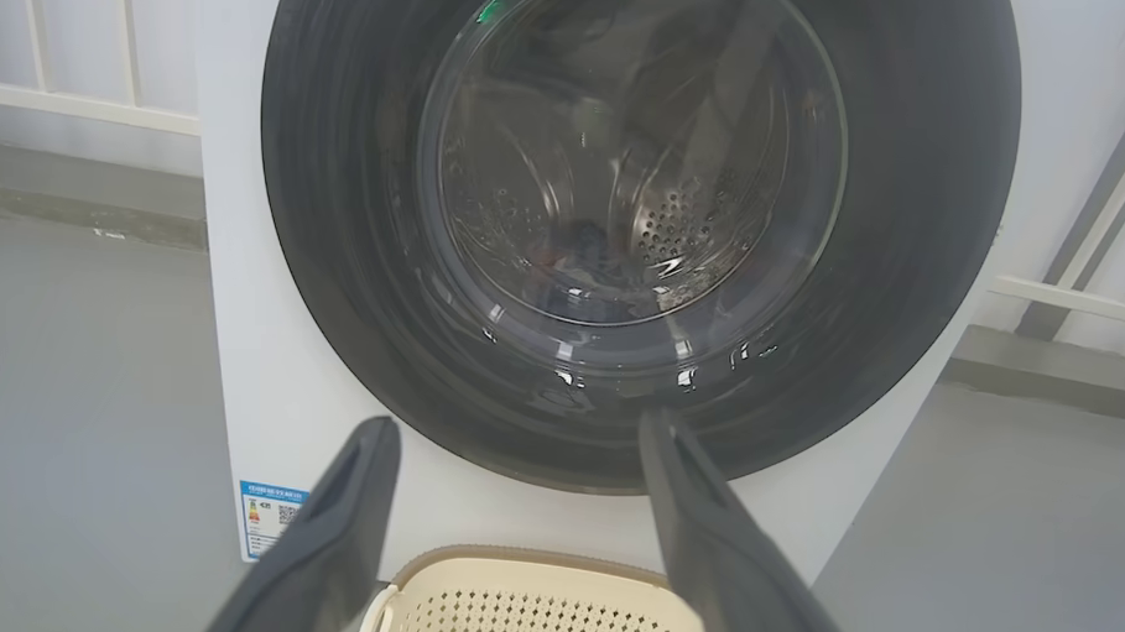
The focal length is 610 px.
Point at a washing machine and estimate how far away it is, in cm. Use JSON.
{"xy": [639, 134], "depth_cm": 43.9}
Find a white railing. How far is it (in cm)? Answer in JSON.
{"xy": [94, 103], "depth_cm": 102.1}
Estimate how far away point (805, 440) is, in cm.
45.1
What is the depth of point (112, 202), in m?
1.003
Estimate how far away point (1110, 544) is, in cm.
88.6
